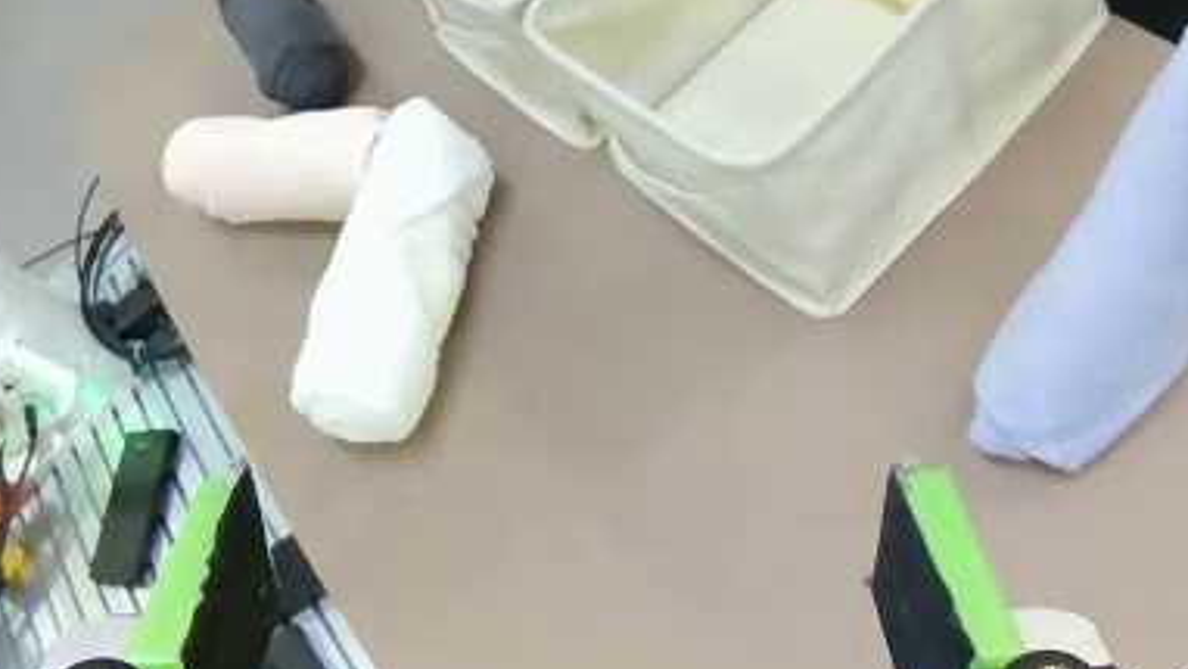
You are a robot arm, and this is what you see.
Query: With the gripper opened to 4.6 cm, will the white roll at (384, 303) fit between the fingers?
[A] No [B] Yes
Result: A
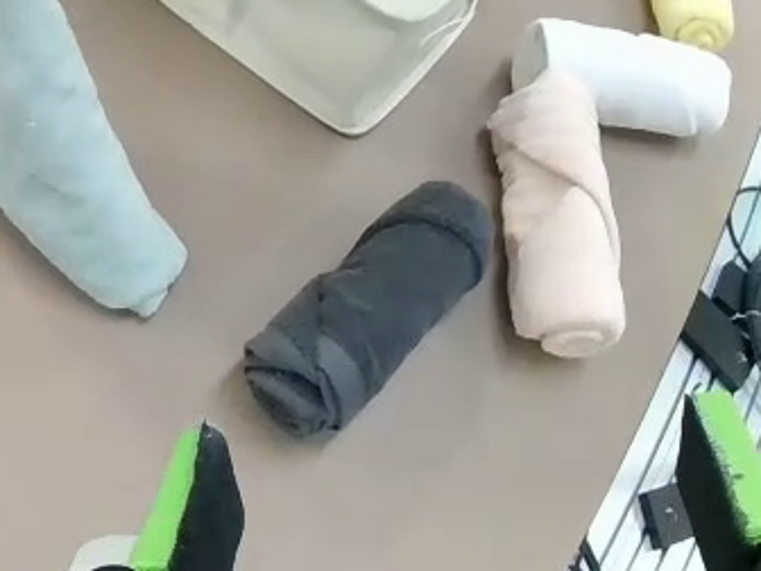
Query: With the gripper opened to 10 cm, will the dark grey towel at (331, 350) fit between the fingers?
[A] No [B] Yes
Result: B
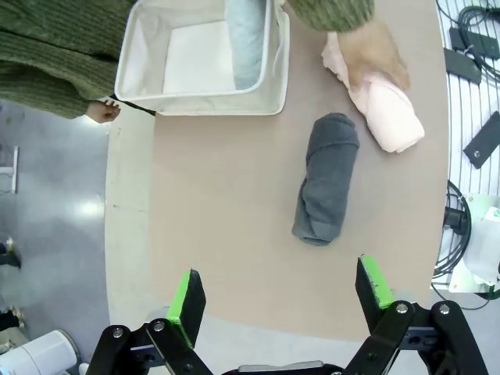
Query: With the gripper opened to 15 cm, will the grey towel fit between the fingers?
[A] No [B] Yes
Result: B
